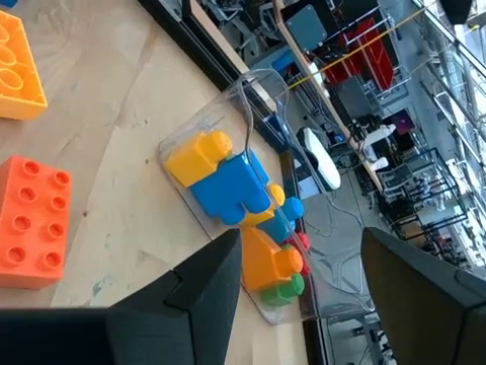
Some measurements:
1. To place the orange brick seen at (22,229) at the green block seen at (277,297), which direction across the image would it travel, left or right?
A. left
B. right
B
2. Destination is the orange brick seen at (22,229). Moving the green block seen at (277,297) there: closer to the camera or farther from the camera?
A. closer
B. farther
A
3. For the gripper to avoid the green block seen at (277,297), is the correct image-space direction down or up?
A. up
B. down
A
